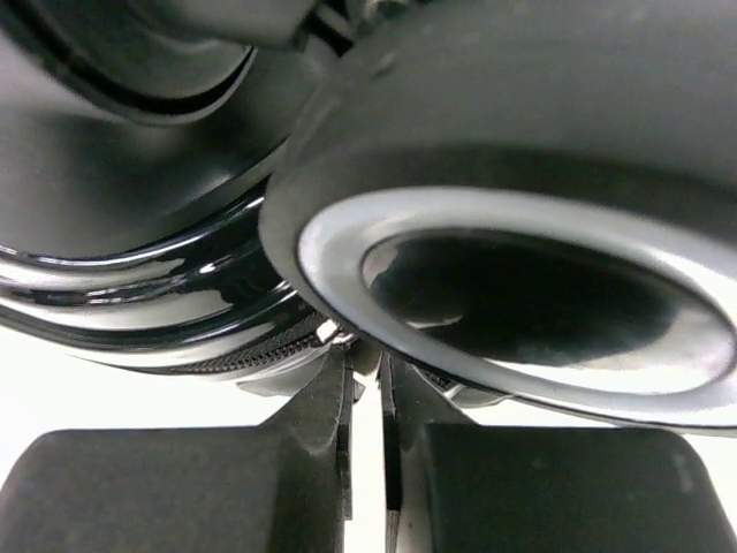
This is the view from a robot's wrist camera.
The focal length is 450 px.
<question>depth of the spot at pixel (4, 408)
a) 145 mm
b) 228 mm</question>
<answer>b</answer>
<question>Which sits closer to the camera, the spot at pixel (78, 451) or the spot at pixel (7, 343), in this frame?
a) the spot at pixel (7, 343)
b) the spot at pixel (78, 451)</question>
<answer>b</answer>
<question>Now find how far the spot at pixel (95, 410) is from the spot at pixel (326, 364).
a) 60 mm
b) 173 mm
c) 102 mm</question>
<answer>b</answer>
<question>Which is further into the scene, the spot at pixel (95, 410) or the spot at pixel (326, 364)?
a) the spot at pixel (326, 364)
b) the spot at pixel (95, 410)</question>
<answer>b</answer>
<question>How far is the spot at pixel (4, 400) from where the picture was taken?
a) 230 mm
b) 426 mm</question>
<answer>a</answer>
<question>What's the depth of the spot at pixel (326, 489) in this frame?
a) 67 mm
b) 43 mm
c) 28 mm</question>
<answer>a</answer>
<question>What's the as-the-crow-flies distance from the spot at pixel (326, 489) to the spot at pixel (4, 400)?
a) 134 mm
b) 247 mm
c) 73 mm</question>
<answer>b</answer>
